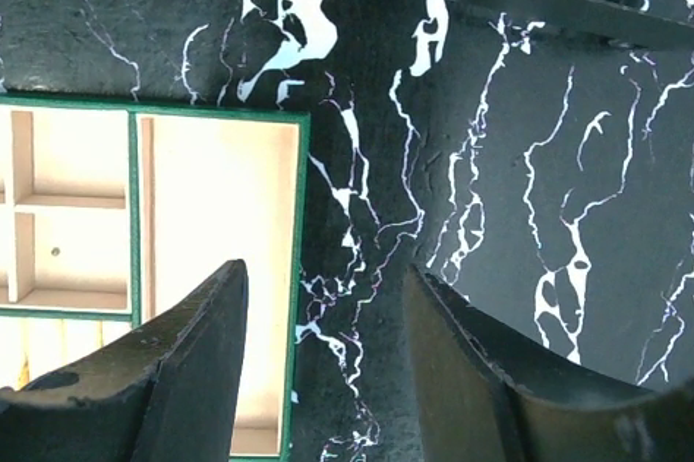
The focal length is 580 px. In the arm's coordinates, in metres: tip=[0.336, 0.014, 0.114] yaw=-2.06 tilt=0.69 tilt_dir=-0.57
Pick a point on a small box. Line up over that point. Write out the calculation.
Small box: pixel (290, 326)
Going straight down, the gripper lands at: (313, 201)
Offset right in the image: about -0.011 m
Offset up in the image: about -0.050 m
Image right, in the arm's axes = (cos(yaw), sin(yaw)) = (cos(-2.06), sin(-2.06)) = (-0.470, -0.883)
Image up, in the arm's axes = (-sin(yaw), cos(yaw)) = (0.883, -0.470)
Move = offset right * image right + offset up * image up = -0.011 * (-0.470, -0.883) + (-0.050) * (0.883, -0.470) = (-0.039, 0.033) m
New position = tip + move = (0.336, 0.014) + (-0.039, 0.033) = (0.297, 0.047) m
Length of the move = sqrt((-0.039)^2 + 0.033^2) = 0.051 m
Lined up before the move (within 0.02 m)? 0.051 >= 0.02, so no
